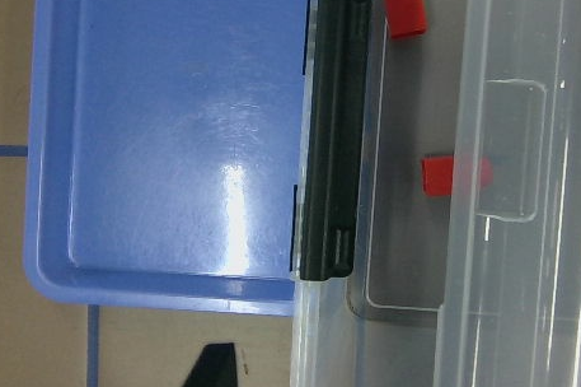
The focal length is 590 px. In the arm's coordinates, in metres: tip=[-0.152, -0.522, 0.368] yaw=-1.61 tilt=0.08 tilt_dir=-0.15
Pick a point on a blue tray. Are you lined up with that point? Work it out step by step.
Blue tray: at (172, 15)
Where the gripper would land: (385, 192)
Error right in the image: about -0.187 m
Error up in the image: about 0.158 m
Image right, in the arm's axes = (cos(yaw), sin(yaw)) = (cos(-1.61), sin(-1.61)) = (-0.039, -0.999)
Image up, in the arm's axes = (-sin(yaw), cos(yaw)) = (0.999, -0.039)
Move = error right * image right + error up * image up = -0.187 * (-0.039, -0.999) + 0.158 * (0.999, -0.039) = (0.165, 0.181) m
New position = tip + move = (-0.152, -0.522) + (0.165, 0.181) = (0.013, -0.341) m
Distance to move = sqrt(0.165^2 + 0.181^2) = 0.245 m
Lined up (within 0.02 m)? 0.245 >= 0.02, so no
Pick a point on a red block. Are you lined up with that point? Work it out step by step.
Red block: at (406, 15)
Where the gripper would land: (385, 192)
Error right in the image: about 0.018 m
Error up in the image: about 0.150 m
Image right, in the arm's axes = (cos(yaw), sin(yaw)) = (cos(-1.61), sin(-1.61)) = (-0.039, -0.999)
Image up, in the arm's axes = (-sin(yaw), cos(yaw)) = (0.999, -0.039)
Move = error right * image right + error up * image up = 0.018 * (-0.039, -0.999) + 0.150 * (0.999, -0.039) = (0.149, -0.024) m
New position = tip + move = (-0.152, -0.522) + (0.149, -0.024) = (-0.003, -0.546) m
Distance to move = sqrt(0.149^2 + (-0.024)^2) = 0.151 m
Lined up (within 0.02 m)? 0.151 >= 0.02, so no
